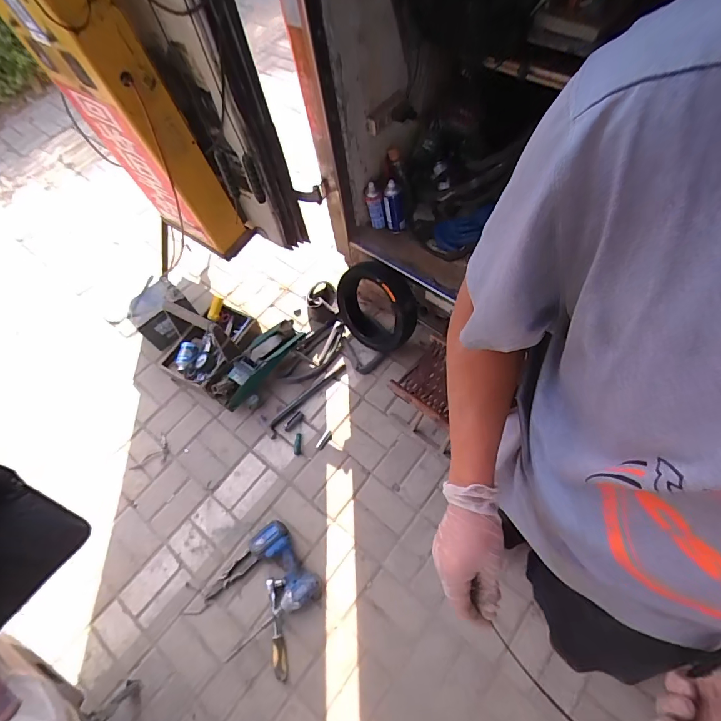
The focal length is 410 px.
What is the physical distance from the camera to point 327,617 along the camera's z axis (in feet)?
3.841

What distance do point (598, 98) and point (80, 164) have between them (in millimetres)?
2538

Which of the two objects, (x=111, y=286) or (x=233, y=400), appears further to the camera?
(x=111, y=286)

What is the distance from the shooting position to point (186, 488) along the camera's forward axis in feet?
4.502

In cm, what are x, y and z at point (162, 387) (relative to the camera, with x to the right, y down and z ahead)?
(-76.1, 10.4, 155.5)

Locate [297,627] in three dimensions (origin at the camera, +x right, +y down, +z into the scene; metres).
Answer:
(-0.179, 0.763, 1.158)

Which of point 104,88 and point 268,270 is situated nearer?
point 104,88

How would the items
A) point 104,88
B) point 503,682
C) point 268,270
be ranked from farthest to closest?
point 268,270, point 503,682, point 104,88

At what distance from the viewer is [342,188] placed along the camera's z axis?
4.083 feet

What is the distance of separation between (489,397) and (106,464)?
4.897 feet

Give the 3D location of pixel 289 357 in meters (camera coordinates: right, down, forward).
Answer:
(-0.265, -0.013, 1.517)

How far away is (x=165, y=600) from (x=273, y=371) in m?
0.781

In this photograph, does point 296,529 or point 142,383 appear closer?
point 296,529

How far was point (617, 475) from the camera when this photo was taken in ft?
0.967

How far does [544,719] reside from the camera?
1.012 meters

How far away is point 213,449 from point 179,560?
0.353 metres

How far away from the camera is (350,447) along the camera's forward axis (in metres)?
1.385

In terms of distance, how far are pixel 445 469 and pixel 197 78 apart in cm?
125.7

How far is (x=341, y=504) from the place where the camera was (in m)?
1.304

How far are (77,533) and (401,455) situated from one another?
0.936 metres

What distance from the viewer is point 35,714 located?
0.813 m

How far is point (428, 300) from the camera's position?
54.01 inches

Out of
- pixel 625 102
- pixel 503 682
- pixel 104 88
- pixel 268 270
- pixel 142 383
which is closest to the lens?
pixel 625 102
